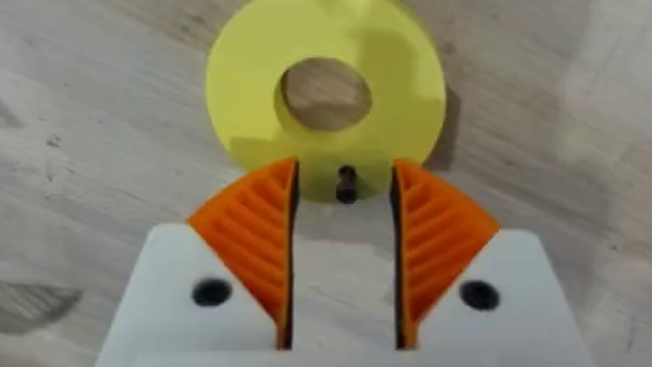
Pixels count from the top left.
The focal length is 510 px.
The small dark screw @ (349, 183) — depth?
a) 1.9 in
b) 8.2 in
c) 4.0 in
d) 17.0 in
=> b
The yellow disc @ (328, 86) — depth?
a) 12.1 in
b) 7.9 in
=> b
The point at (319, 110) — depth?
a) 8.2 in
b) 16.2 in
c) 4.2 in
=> a
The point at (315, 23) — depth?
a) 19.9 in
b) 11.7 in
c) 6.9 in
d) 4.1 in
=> c
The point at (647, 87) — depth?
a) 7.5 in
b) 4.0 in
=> a
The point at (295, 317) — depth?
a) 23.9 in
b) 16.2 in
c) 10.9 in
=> c
